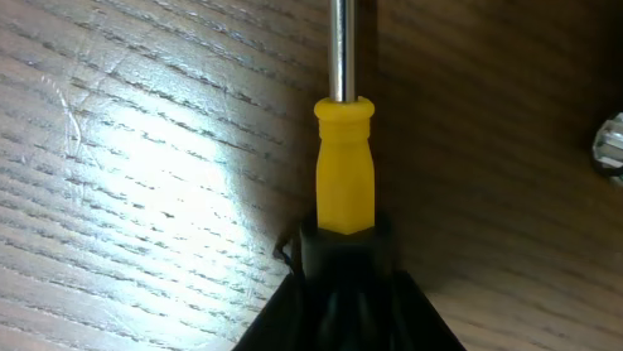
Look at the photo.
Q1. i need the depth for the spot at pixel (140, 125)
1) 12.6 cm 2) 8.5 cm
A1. 2

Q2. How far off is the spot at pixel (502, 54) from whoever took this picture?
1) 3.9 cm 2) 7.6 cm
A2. 2

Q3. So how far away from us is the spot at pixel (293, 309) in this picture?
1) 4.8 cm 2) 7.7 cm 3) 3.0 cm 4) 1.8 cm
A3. 2

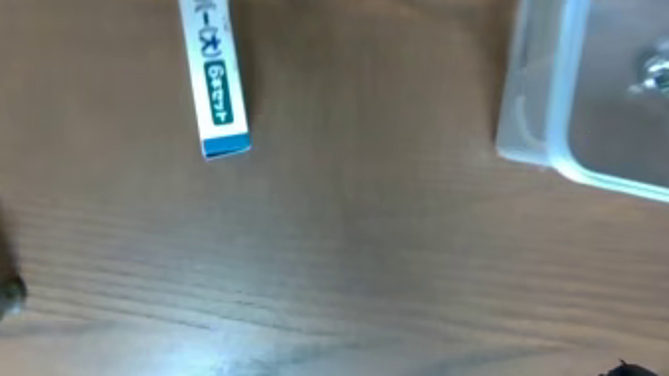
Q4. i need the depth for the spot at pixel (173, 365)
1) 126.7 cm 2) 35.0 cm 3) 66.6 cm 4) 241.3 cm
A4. 2

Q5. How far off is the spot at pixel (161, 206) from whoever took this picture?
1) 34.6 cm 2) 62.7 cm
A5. 1

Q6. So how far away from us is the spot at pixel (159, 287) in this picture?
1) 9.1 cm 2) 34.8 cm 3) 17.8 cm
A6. 2

